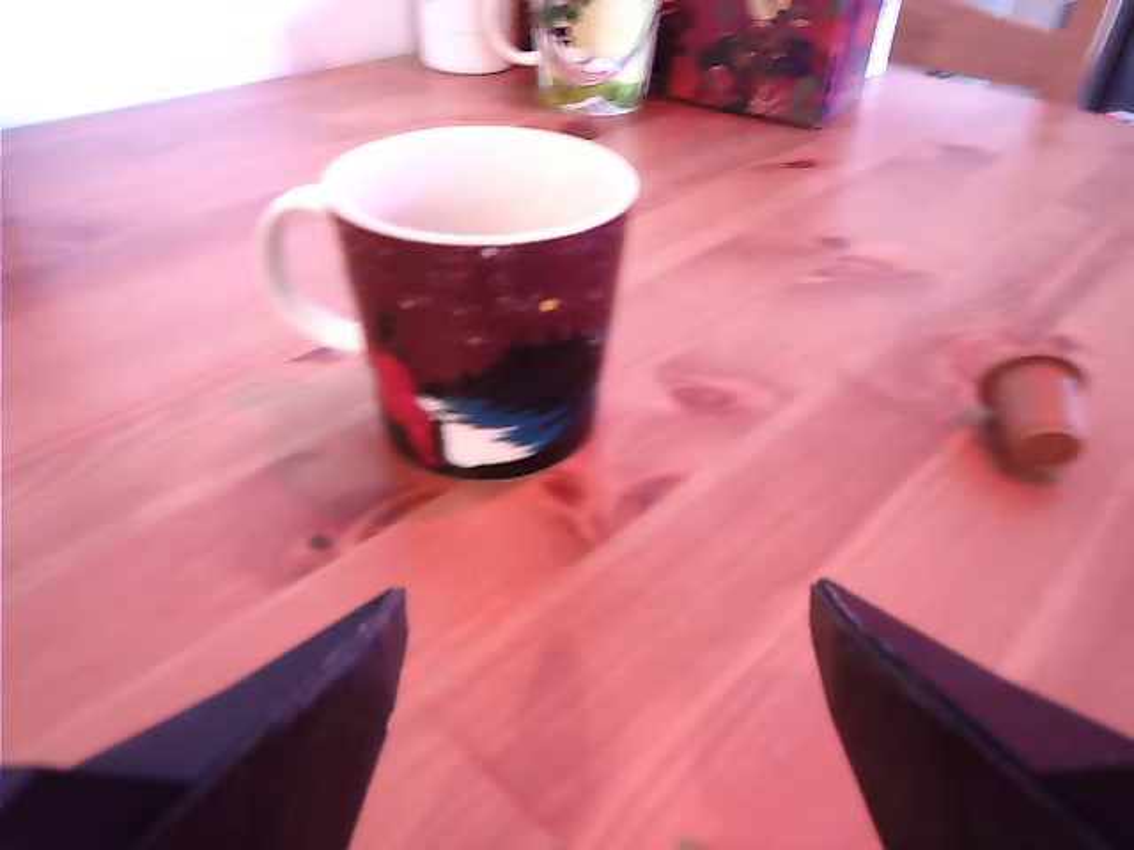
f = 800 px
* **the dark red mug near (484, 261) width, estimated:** 0.104 m
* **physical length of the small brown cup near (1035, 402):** 0.035 m
